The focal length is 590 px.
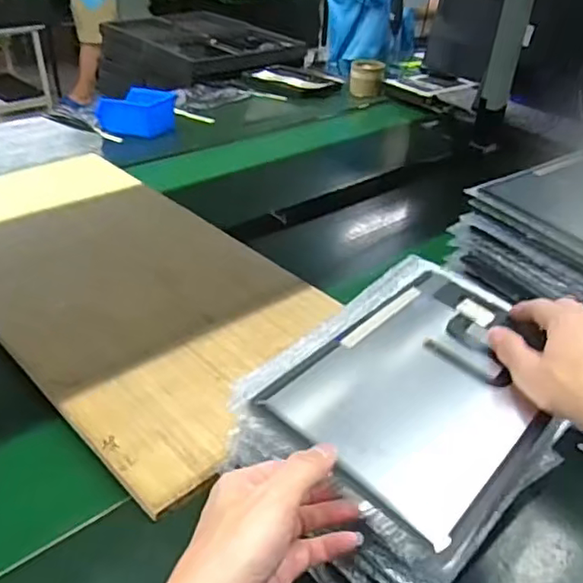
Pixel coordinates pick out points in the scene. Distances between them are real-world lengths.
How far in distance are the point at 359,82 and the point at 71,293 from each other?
1076 millimetres

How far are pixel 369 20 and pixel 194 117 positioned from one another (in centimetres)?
86.8

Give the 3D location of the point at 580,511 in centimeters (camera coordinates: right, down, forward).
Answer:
(26.6, 20.2, 54.6)

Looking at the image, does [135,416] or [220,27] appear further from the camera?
[220,27]

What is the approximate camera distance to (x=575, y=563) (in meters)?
0.51

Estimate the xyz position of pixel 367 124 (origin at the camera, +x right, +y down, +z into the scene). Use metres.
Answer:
(0.181, -0.394, 1.402)

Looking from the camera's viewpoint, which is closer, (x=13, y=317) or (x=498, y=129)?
(x=13, y=317)

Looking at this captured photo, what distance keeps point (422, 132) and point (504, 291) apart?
85.9 centimetres

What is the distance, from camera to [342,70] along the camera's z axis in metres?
1.90

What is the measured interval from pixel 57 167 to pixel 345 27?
136.8cm

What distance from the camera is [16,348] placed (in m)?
0.64

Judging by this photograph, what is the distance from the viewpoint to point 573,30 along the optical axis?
1.19 m

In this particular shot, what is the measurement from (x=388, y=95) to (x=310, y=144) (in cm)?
33.6

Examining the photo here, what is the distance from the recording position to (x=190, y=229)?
34.20 inches

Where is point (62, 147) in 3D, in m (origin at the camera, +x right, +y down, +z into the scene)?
(-0.457, -0.288, 1.187)

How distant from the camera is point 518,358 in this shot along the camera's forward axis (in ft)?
1.45

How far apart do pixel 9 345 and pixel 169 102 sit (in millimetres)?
755

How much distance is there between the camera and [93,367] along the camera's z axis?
0.63 meters

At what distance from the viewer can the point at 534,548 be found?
1.720 feet

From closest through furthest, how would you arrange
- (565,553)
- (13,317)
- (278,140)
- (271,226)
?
(565,553) < (13,317) < (271,226) < (278,140)

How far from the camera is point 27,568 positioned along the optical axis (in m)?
0.48

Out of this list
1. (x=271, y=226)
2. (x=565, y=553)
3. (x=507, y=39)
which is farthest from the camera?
(x=507, y=39)

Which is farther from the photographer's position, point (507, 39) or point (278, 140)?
point (278, 140)
